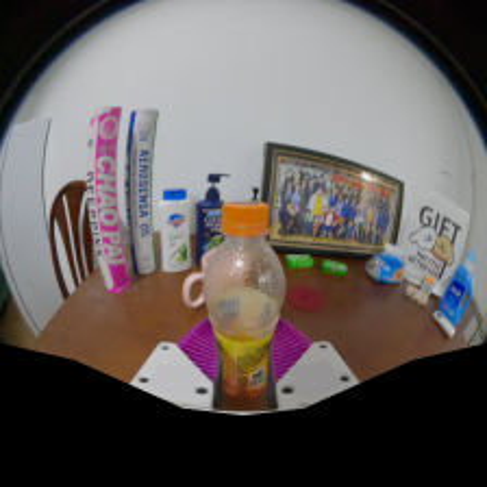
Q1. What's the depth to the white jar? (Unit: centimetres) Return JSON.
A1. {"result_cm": 41.9}

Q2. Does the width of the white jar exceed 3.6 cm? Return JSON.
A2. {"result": true}

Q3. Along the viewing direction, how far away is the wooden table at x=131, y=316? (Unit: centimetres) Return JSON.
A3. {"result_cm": 30.3}

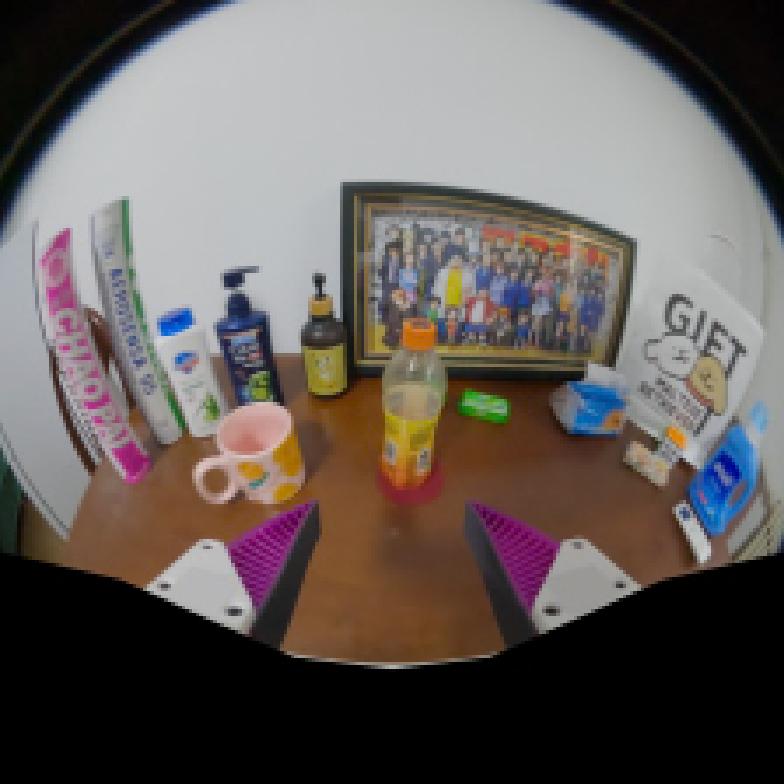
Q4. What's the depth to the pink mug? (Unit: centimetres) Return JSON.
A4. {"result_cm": 29.1}

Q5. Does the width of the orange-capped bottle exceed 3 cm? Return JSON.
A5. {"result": true}

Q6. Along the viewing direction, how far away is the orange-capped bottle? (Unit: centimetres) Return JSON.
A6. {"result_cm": 28.6}

